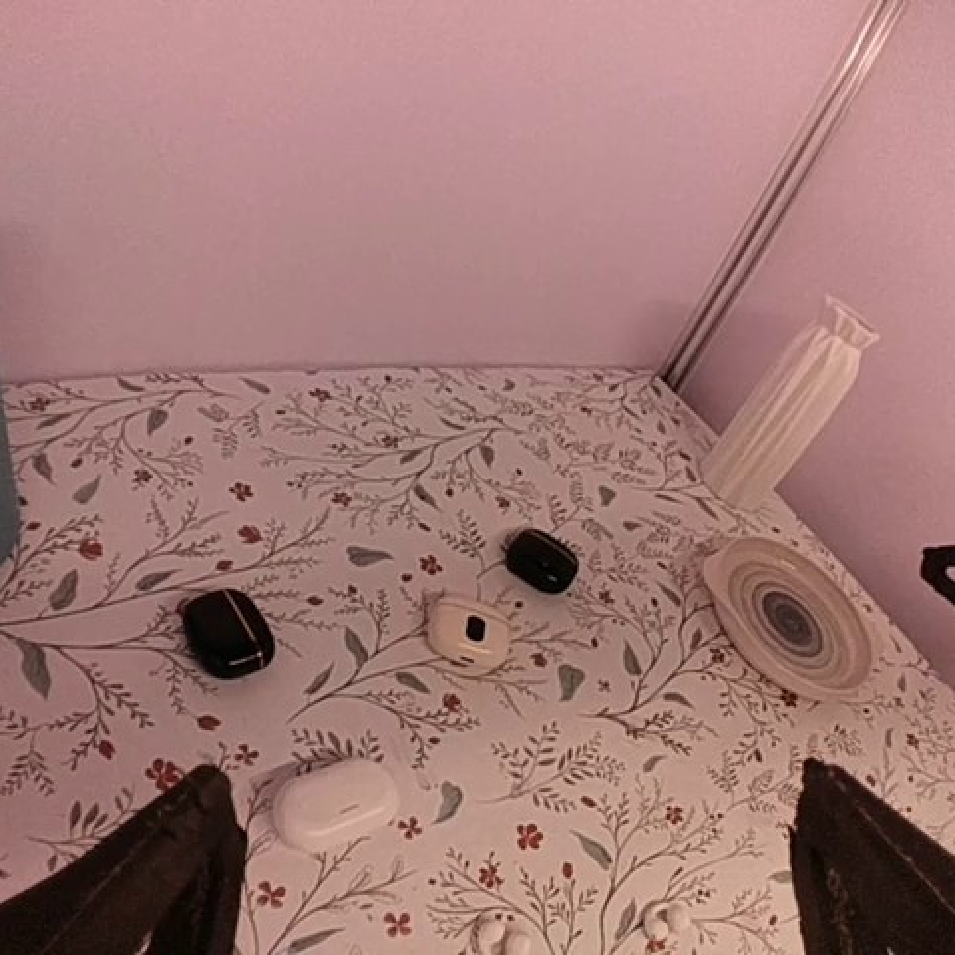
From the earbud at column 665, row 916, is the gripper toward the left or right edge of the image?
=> Left
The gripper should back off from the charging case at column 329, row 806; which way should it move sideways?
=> Right
